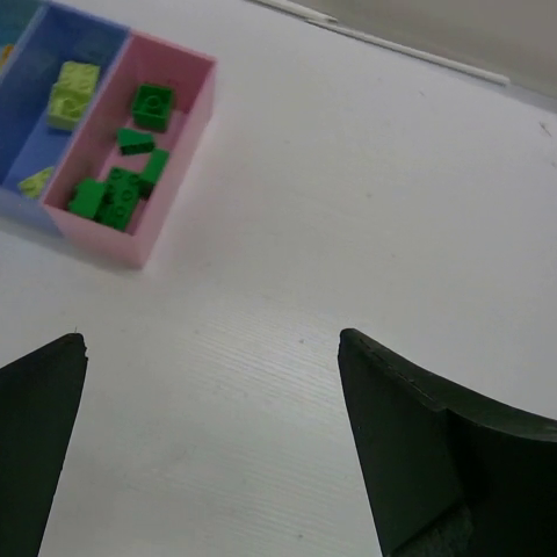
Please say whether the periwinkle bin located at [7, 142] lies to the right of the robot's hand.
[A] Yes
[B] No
B
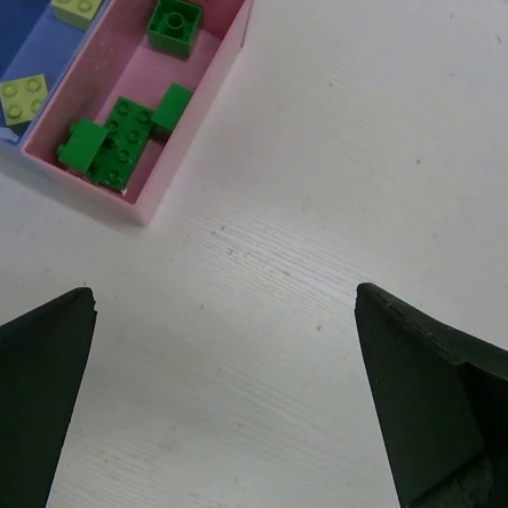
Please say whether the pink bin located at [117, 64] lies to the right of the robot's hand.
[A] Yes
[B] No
B
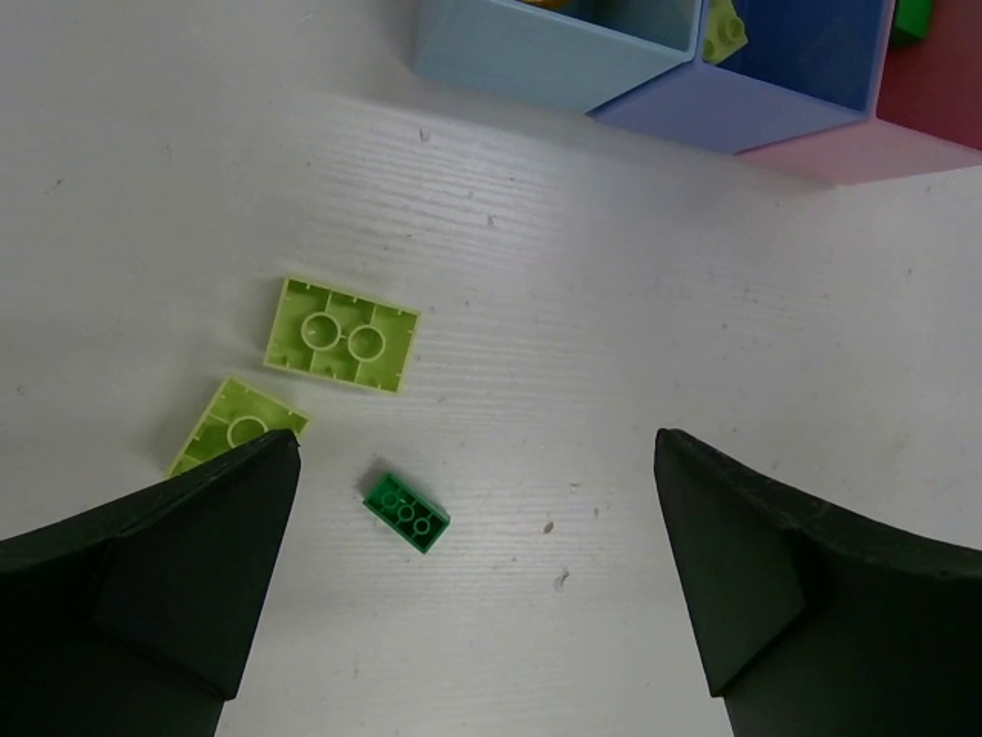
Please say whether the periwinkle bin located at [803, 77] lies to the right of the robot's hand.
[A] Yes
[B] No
A
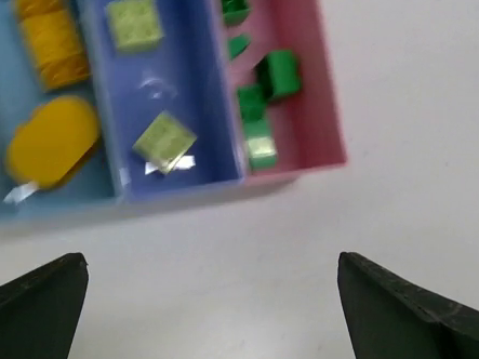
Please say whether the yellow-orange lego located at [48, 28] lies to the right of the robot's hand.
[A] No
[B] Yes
A
